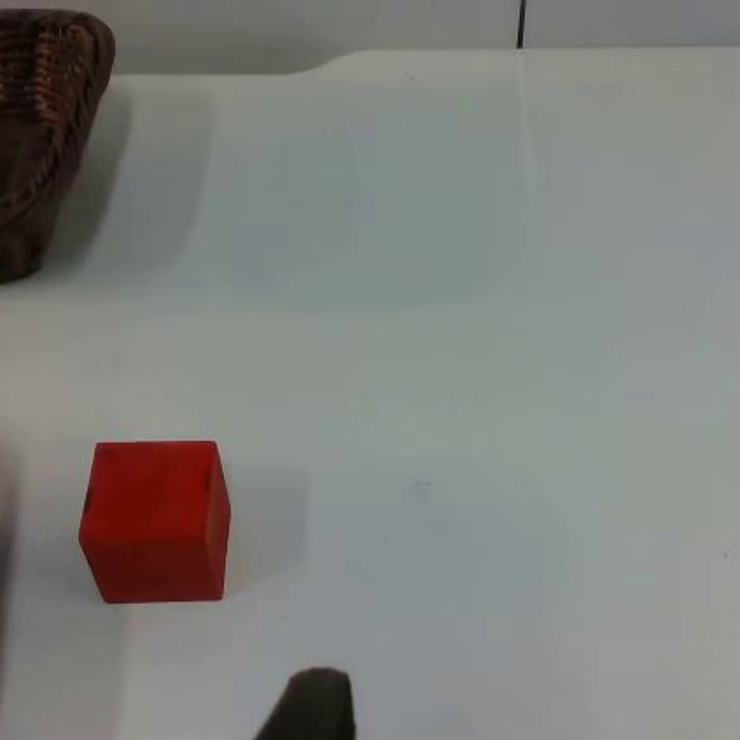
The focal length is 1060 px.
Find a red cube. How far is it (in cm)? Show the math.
Position in the image: (154, 523)
Endpoints: (154, 443), (154, 600)
Apparent size = 600 − 443 = 157 px
Real size ≈ 6.6 cm
Depth = focal length × real size ÷ apparent size = 1060 × 6.6 ÷ 157 = 44.6 cm
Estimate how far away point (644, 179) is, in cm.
62.8
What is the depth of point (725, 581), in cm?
44.7
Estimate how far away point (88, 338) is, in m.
0.549
